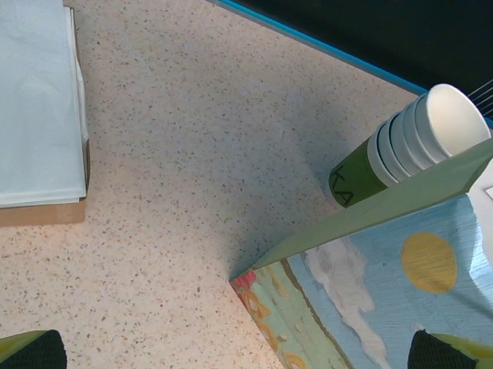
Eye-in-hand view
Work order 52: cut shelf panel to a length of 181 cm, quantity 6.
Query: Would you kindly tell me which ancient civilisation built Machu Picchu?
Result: Machu Picchu was built by the Inca civilisation in the 15th century.
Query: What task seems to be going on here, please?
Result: Possibly handling or tidying paper cups
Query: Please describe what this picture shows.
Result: A speckled, light-coloured surface holds a stack of paper cups, a box with a painted-looking sky and sun design, and a pale folded or stacked item on something brown, with gripper fingers at the lower corners.
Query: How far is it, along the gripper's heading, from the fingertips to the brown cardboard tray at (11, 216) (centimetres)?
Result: 19.3 centimetres
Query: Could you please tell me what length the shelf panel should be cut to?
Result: 181 cm
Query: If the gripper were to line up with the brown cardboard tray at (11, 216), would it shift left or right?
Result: left
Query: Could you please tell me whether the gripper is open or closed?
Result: The gripper appears to be open, with its two fingers far apart.
